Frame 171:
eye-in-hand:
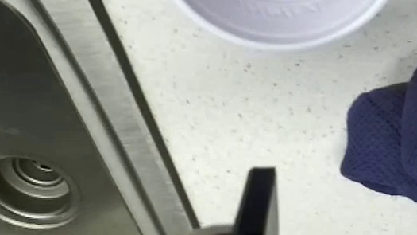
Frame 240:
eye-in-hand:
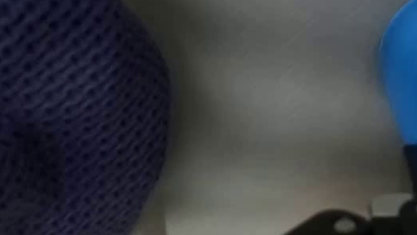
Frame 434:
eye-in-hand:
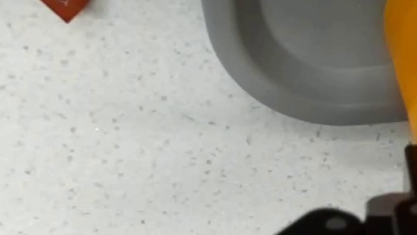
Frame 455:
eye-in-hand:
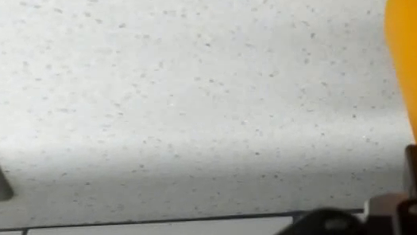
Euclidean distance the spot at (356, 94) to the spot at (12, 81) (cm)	20
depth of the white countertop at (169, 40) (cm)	33
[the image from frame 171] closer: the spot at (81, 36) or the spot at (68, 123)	spot at (81, 36)
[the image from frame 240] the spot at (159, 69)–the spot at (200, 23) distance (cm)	4
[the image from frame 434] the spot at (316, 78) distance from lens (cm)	25
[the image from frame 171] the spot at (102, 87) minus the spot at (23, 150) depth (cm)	-24
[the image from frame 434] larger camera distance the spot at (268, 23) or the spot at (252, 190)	spot at (252, 190)
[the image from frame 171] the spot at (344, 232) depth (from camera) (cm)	46
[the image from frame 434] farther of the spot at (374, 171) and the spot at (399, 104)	spot at (374, 171)
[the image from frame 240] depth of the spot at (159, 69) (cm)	20
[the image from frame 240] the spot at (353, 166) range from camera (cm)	26
